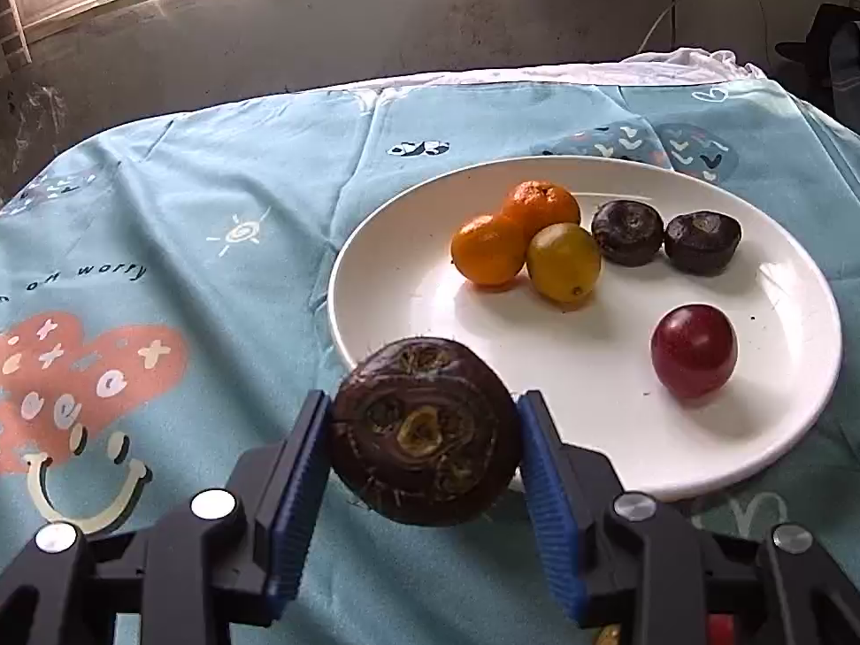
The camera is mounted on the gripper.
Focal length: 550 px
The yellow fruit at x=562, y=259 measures 4 cm across.
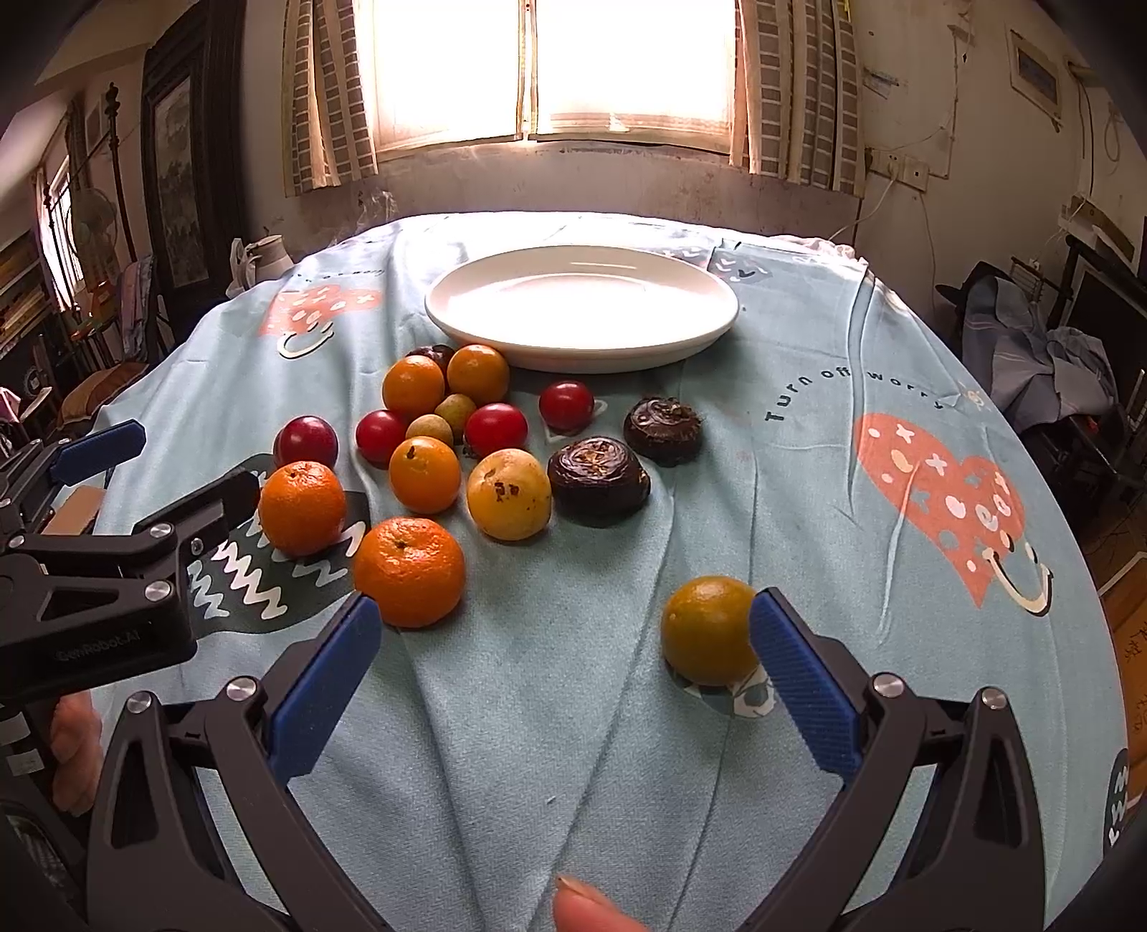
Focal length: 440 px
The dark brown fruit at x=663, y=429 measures 4 cm across.
